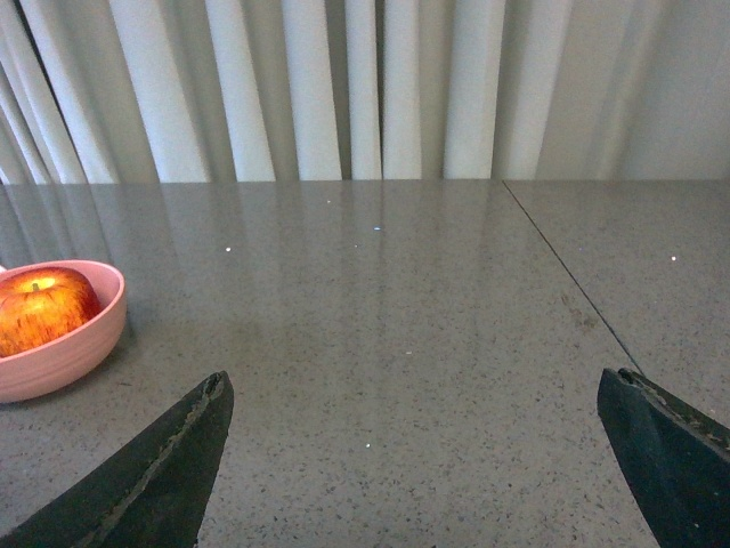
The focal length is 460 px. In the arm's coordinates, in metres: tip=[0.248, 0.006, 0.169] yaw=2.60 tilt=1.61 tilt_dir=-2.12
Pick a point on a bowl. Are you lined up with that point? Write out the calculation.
Bowl: pixel (63, 348)
Going straight down, the gripper lands: below the picture
Gap right in the picture ≈ -0.209 m
Gap up in the picture ≈ 0.161 m
Picture right, in the arm's axes = (cos(yaw), sin(yaw)) = (cos(2.60), sin(2.60)) = (-0.857, 0.516)
Picture up, in the arm's axes = (-sin(yaw), cos(yaw)) = (-0.516, -0.857)
Move = gap right * picture right + gap up * picture up = -0.209 * (-0.857, 0.516) + 0.161 * (-0.516, -0.857) = (0.096, -0.246) m
Target = tip + move = (0.248, 0.006) + (0.096, -0.246) = (0.344, -0.240) m
Length of the move = sqrt(0.096^2 + (-0.246)^2) = 0.264 m
Lined up (within 0.02 m)? 0.264 >= 0.02, so no
